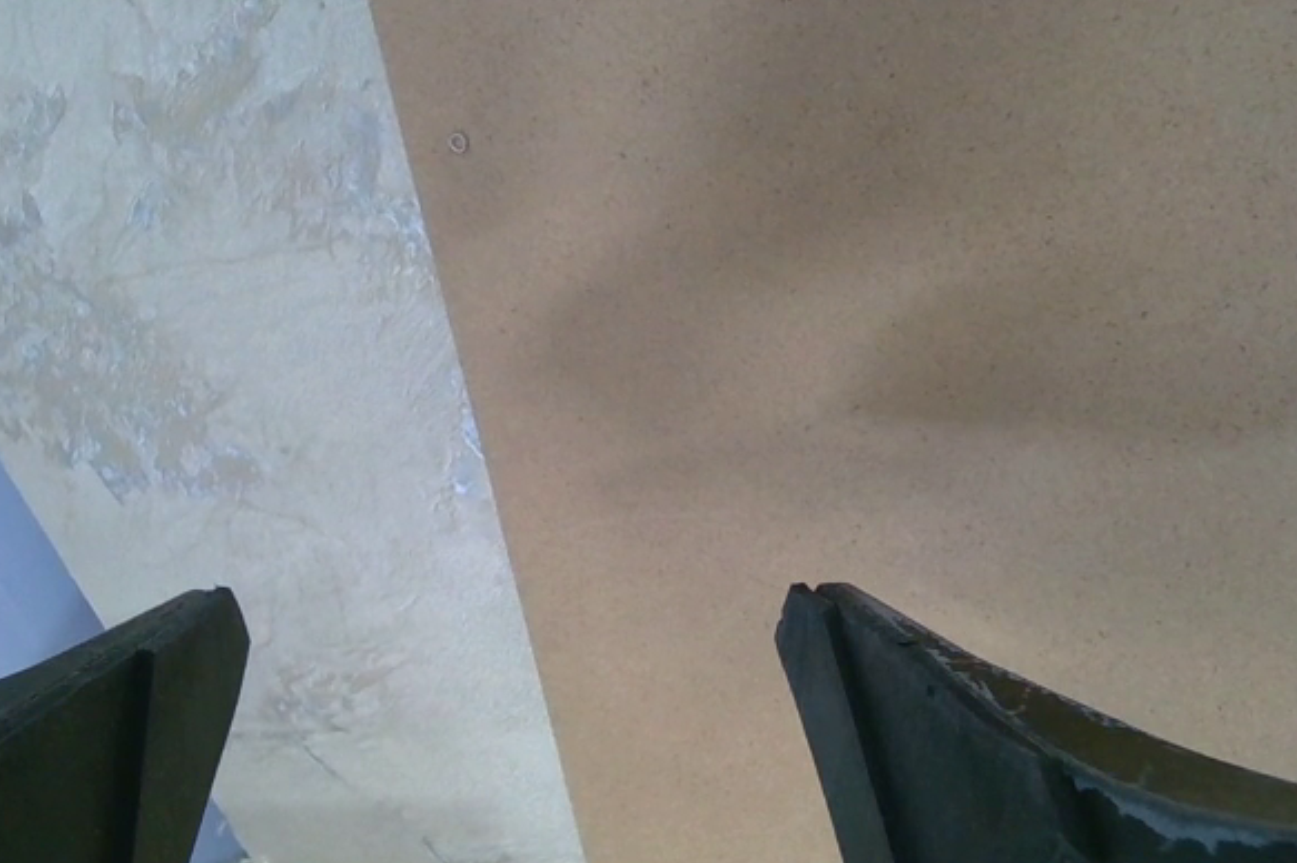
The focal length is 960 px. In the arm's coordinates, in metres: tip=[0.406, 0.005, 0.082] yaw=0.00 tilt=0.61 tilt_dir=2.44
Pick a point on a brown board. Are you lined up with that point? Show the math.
Brown board: at (995, 232)
Where the gripper would land if lowered straight down: (671, 452)
Offset right in the picture ≈ 0.052 m
Offset up in the picture ≈ 0.052 m
Picture right, in the arm's axes = (cos(yaw), sin(yaw)) = (cos(0.00), sin(0.00)) = (1.000, 0.000)
Picture up, in the arm's axes = (-sin(yaw), cos(yaw)) = (0.000, 1.000)
Move = offset right × picture right + offset up × picture up = 0.052 × (1.000, 0.000) + 0.052 × (0.000, 1.000) = (0.052, 0.052) m
Goal = tip + move = (0.406, 0.005) + (0.052, 0.052) = (0.458, 0.057) m
Distance to move = √(0.052² + 0.052²) = 0.074 m
Lined up (within 0.02 m)? 0.074 ≥ 0.02, so no
